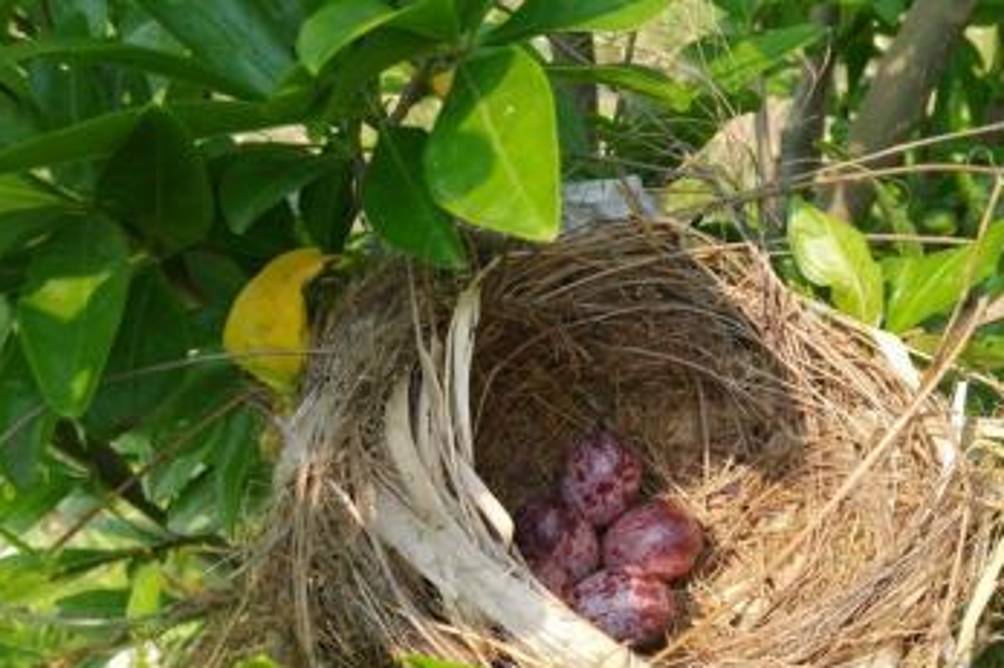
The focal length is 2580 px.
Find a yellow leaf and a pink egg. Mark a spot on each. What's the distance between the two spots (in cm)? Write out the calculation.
Yellow leaf: at (273, 319), depth ≈ 51.8 cm
Pink egg: at (626, 605), depth ≈ 62.2 cm
Offset in the image plane ≈ 9.6 cm
Depth offset = 62.2 - 51.8 = 10.4 cm
Straight-line distance = sqrt(offset in the image plane^2 + depth offset^2) = sqrt(9.6^2 + 10.4^2) = 14.2 cm
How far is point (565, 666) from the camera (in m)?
0.517
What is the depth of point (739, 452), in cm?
66.4
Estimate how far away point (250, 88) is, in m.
0.469
